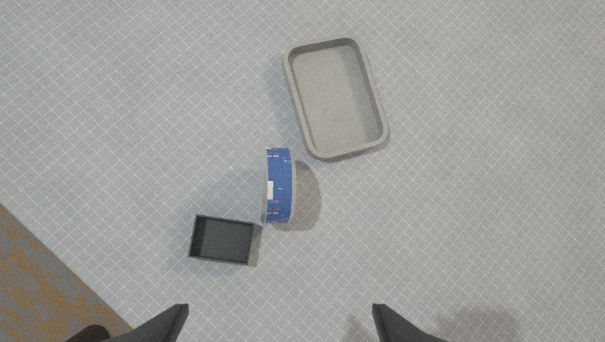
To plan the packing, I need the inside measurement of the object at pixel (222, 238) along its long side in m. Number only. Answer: 0.064
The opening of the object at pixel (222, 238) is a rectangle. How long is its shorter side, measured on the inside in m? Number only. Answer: 0.045
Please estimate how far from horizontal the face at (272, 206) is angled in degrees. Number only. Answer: 38
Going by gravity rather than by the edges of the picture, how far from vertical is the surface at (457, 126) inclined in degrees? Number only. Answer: 90
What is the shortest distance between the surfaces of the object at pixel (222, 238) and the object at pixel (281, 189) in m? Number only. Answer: 0.009
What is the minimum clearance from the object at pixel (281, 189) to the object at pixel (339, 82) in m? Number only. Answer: 0.030
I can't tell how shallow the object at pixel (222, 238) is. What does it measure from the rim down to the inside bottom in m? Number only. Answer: 0.020
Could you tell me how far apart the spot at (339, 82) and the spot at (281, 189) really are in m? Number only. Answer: 0.192
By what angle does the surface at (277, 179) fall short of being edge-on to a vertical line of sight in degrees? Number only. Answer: 88
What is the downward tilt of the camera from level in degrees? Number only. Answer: 77
